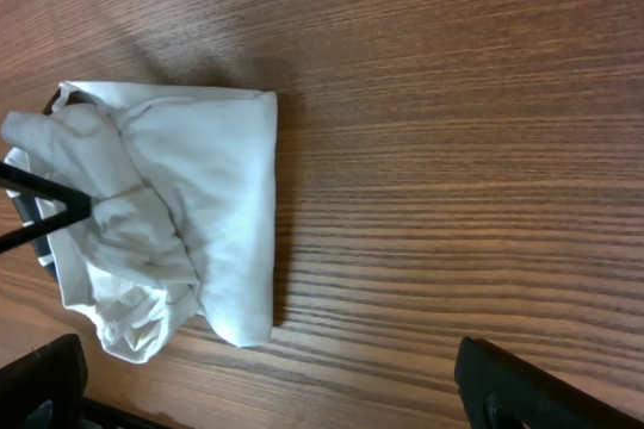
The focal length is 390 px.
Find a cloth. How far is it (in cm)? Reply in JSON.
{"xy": [165, 149], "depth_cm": 23.4}
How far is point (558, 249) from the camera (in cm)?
18.9
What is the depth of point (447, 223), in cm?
21.1
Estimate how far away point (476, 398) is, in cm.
8.7
